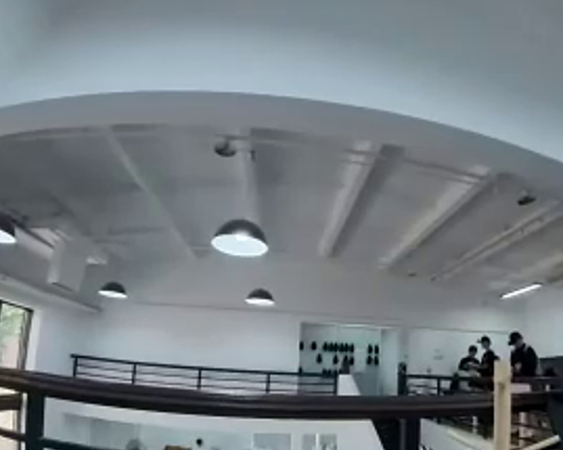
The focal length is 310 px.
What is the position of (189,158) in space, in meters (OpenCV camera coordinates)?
(-1.167, -0.871, 4.102)

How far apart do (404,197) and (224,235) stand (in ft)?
9.90

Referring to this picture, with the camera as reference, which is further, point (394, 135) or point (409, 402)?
point (394, 135)

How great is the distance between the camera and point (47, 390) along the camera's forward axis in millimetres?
876

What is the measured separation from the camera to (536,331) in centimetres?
523.4

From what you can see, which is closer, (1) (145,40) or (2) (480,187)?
(1) (145,40)

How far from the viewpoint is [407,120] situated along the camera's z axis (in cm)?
133.9

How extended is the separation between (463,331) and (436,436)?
2.88 m

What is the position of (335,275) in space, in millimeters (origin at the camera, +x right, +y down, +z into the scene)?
(1206, 1095, 6886)

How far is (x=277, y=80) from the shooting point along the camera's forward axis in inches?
54.18

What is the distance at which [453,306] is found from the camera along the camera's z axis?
6418 mm

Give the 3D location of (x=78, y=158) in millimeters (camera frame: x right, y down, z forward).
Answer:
(-2571, -943, 3846)

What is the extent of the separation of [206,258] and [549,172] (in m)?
6.49

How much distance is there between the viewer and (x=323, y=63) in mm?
1450

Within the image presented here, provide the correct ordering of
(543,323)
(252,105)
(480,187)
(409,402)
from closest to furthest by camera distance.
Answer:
(409,402) < (252,105) < (480,187) < (543,323)

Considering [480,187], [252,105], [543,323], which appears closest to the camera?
[252,105]

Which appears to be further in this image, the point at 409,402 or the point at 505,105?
the point at 505,105

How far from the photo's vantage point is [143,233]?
230.96 inches

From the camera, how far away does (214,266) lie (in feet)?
22.69

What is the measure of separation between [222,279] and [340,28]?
588.6cm

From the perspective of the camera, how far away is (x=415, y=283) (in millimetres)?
6779

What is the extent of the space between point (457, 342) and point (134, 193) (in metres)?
7.10

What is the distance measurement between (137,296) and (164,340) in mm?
1154
